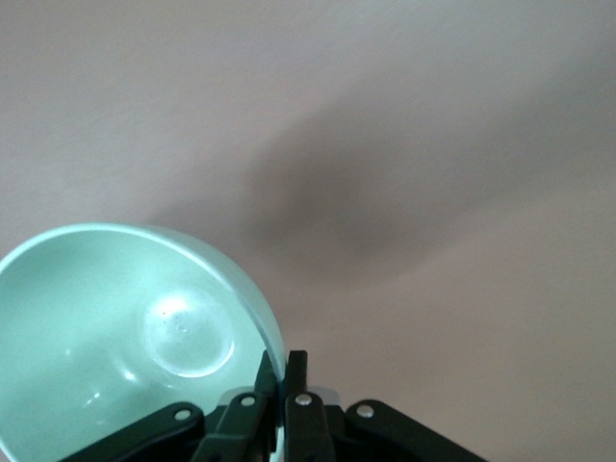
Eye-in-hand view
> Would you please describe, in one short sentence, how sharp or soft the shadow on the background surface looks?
The shadow looks soft and blurry, with no crisp edges.
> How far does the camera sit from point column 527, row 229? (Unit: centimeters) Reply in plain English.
Looks like 27.8 cm.
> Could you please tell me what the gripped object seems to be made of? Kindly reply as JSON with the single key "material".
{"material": "glossy plastic or ceramic"}
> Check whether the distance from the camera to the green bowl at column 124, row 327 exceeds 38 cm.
Nope
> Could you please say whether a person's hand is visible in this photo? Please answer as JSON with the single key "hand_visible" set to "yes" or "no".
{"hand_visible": "no"}
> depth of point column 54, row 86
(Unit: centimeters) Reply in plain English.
The depth is 25.7 cm.
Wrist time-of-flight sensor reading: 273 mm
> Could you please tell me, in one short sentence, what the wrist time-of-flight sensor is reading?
The wrist time-of-flight sensor is reading 273 mm.
